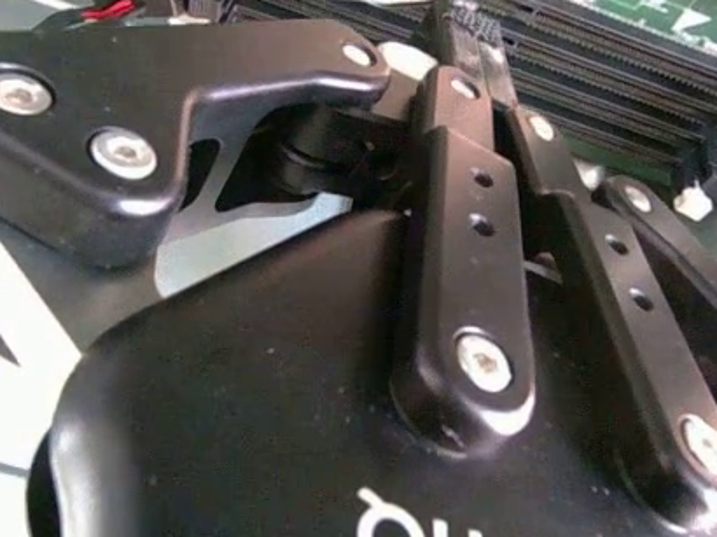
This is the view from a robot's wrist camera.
far object pixel (x=303, y=394) vs pixel (x=530, y=186) = pixel (x=530, y=186)
distance from camera to pixel (x=11, y=126) = 74 mm
pixel (x=55, y=149) camera depth = 75 mm
